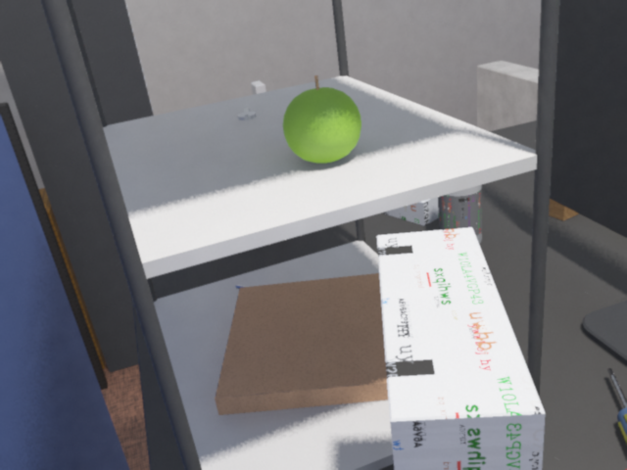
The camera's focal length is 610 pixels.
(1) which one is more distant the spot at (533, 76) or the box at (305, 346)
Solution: spot at (533, 76)
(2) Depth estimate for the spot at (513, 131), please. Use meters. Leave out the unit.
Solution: 1.192
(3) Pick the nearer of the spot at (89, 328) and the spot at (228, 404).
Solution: spot at (228, 404)
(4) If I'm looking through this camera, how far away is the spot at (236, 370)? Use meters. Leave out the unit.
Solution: 0.584
